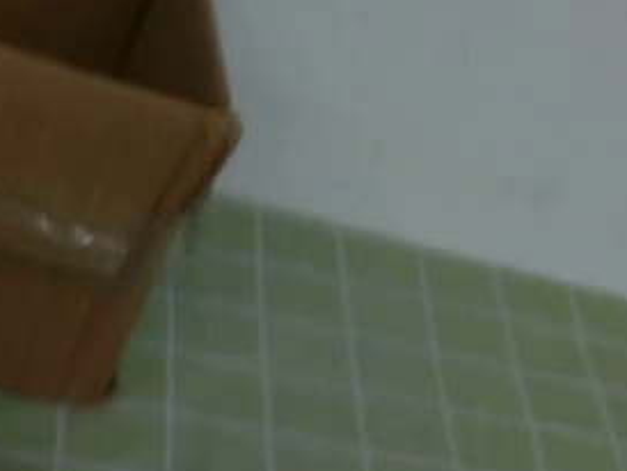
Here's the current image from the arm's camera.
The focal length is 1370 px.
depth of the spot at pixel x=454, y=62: 703 millimetres
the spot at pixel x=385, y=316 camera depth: 726 millimetres
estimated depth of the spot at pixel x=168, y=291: 681 millimetres
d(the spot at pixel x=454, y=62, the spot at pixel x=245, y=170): 129 millimetres
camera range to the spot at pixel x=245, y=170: 748 millimetres
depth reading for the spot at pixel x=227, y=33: 686 millimetres
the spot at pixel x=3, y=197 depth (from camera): 502 millimetres
